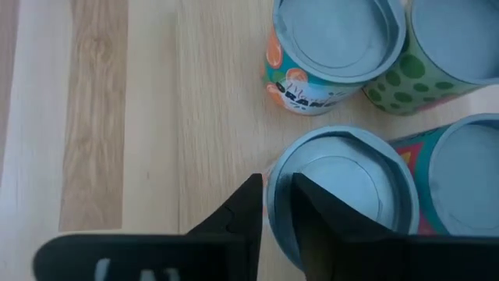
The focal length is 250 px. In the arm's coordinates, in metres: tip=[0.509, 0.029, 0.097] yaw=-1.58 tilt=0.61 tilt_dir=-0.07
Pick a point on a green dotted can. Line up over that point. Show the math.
Green dotted can: at (444, 47)
Where the gripper would land: (277, 185)
Error right in the picture ≈ 0.084 m
Error up in the picture ≈ 0.069 m
Picture right, in the arm's axes = (cos(yaw), sin(yaw)) = (cos(-1.58), sin(-1.58)) = (-0.009, -1.000)
Picture up, in the arm's axes = (-sin(yaw), cos(yaw)) = (1.000, -0.009)
Move = error right × picture right + error up × picture up = 0.084 × (-0.009, -1.000) + 0.069 × (1.000, -0.009) = (0.068, -0.085) m
Target = tip + move = (0.509, 0.029) + (0.068, -0.085) = (0.577, -0.056) m
Distance to move = √(0.068² + (-0.085)²) = 0.109 m
Lined up before the move (within 0.02 m)? 0.109 ≥ 0.02, so no
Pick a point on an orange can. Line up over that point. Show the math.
Orange can: at (335, 47)
Where the gripper would land: (277, 185)
Error right in the picture ≈ 0.028 m
Error up in the picture ≈ 0.064 m
Picture right, in the arm's axes = (cos(yaw), sin(yaw)) = (cos(-1.58), sin(-1.58)) = (-0.009, -1.000)
Picture up, in the arm's axes = (-sin(yaw), cos(yaw)) = (1.000, -0.009)
Move = error right × picture right + error up × picture up = 0.028 × (-0.009, -1.000) + 0.064 × (1.000, -0.009) = (0.064, -0.029) m
Target = tip + move = (0.509, 0.029) + (0.064, -0.029) = (0.573, 0.000) m
Distance to move = √(0.064² + (-0.029)²) = 0.070 m
Lined up before the move (within 0.02 m)? 0.070 ≥ 0.02, so no
